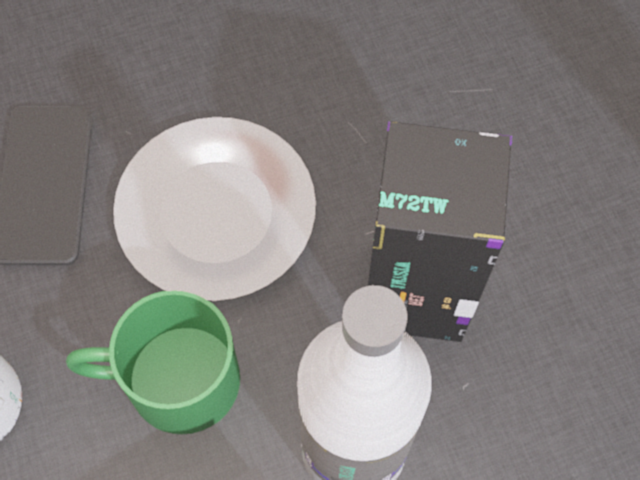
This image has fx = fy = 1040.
The camera is separated from the mug at (170, 361) by 78 cm.
From the viewpoint of this photo, the bottle at (362, 391) is 54 cm away.
The plate at (214, 208) has a depth from the camera of 83 cm.
